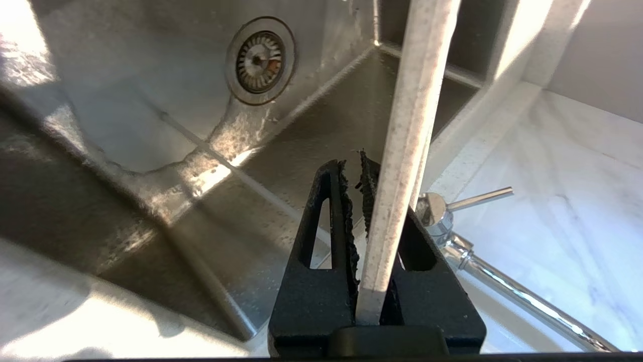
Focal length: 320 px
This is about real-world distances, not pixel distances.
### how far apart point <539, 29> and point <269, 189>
52.7 cm

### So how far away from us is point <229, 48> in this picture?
38.9 cm

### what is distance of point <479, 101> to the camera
49.8 cm

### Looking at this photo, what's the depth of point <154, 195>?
40.7 cm

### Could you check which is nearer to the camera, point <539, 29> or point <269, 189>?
point <269, 189>

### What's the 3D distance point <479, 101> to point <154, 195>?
48.7 cm

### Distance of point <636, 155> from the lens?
51.9 cm

